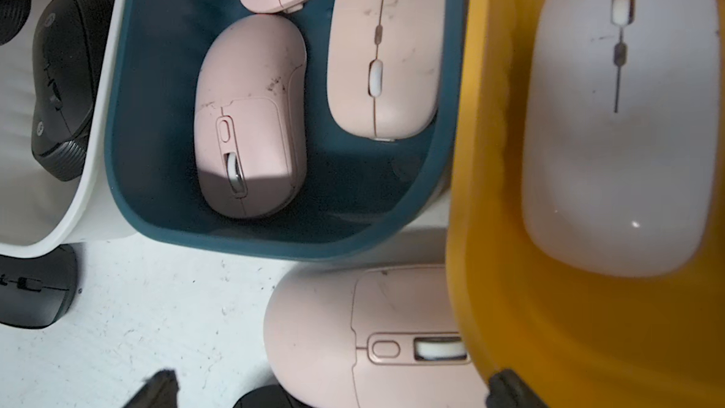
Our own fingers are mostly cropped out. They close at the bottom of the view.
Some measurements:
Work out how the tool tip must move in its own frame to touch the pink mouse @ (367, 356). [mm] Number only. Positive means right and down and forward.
12, 43, 44
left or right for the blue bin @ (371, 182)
right
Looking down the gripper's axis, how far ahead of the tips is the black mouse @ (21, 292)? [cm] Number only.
14.2
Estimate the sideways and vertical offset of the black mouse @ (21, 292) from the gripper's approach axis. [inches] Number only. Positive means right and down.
-8.2, 4.3
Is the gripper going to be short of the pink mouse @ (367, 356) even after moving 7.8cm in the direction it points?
no
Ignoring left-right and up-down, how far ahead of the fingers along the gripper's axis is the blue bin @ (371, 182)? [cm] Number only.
11.2
